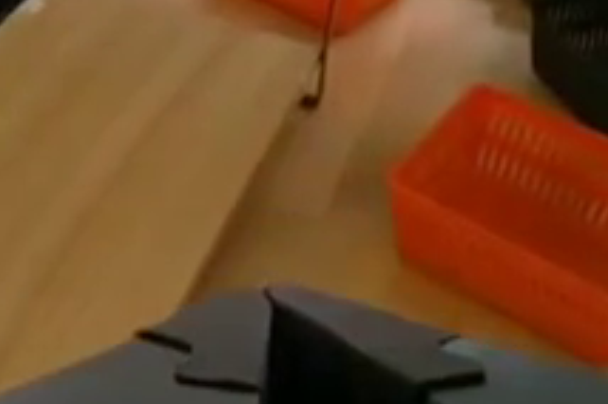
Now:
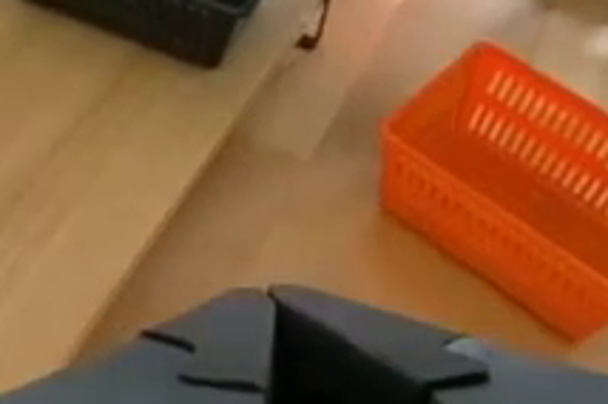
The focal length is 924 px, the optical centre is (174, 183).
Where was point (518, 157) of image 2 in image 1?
[528, 192]
